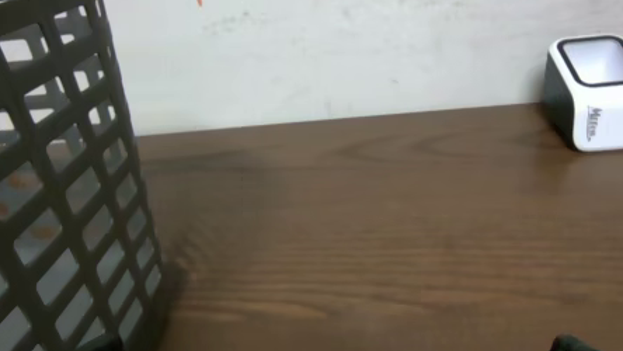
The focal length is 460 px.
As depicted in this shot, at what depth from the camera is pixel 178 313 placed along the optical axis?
1.109 ft

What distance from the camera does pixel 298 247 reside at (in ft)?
1.271

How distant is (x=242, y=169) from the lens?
0.526m

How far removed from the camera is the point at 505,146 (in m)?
0.490

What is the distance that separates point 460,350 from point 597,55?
0.376m

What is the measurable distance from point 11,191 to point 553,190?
408mm

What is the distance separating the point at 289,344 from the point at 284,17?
40.2cm

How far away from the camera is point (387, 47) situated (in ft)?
1.855

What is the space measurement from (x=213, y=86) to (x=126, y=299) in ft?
1.310

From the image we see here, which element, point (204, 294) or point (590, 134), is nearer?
point (204, 294)

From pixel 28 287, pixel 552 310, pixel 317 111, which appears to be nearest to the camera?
pixel 28 287

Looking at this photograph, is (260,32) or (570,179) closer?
(570,179)

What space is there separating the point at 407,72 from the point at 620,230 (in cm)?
31.3

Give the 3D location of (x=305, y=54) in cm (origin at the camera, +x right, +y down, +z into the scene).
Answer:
(-0.7, -15.1, 58.0)

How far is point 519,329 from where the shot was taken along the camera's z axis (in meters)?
0.283

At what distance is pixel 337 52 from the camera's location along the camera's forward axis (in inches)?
22.63

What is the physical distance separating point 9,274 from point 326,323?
0.195 metres

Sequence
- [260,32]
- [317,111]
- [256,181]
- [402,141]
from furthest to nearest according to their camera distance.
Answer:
[317,111] > [260,32] > [402,141] > [256,181]

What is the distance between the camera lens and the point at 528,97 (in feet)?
1.887

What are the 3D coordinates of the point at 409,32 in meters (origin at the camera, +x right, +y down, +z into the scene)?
(0.119, -0.172, 0.554)

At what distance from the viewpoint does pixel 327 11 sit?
55.4 cm

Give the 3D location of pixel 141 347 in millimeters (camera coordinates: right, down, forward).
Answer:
(-107, 108, 286)
